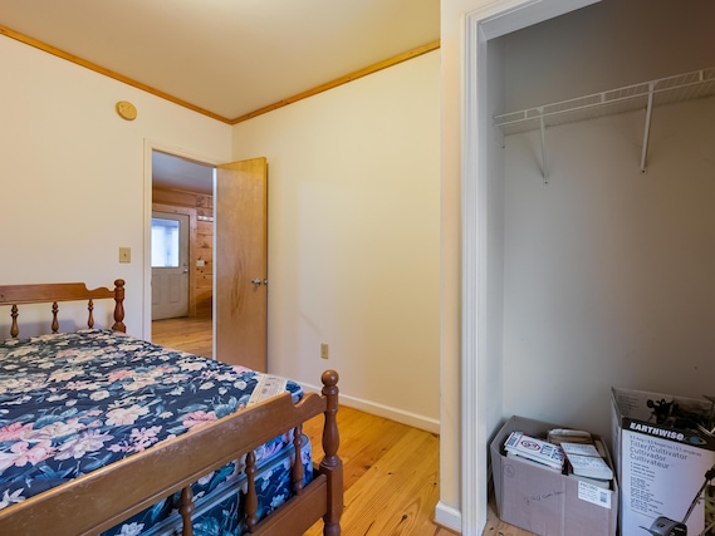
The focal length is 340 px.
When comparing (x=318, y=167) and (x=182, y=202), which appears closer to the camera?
(x=318, y=167)

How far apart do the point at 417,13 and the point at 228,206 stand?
2.06 m

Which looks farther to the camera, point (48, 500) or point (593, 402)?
point (593, 402)

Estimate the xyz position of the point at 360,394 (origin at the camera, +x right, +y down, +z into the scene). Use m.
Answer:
(0.02, 0.90, 2.40)

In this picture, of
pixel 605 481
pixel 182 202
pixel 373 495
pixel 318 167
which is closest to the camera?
pixel 605 481

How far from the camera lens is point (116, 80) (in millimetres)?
2433

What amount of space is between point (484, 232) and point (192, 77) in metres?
2.35

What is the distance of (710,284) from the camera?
51.2 inches

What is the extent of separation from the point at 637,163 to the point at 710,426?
3.47 feet

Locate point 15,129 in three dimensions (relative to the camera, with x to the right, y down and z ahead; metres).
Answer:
(-1.99, -0.81, 2.05)

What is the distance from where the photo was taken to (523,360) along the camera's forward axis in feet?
5.51

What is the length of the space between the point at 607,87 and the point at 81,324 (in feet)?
10.8

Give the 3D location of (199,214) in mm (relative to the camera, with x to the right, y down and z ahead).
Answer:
(-2882, -991, 6300)

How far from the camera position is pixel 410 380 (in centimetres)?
217

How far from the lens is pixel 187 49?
214cm

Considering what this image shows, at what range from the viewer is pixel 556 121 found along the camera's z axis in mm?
1567

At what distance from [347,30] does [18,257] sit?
7.67 ft

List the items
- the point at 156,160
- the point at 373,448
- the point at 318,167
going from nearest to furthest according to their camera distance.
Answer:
the point at 373,448, the point at 318,167, the point at 156,160

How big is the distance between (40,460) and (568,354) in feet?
6.15

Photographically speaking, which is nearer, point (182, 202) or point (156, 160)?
point (156, 160)

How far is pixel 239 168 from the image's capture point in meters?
2.92

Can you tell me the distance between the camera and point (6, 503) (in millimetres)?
612

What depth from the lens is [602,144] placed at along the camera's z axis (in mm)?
1491
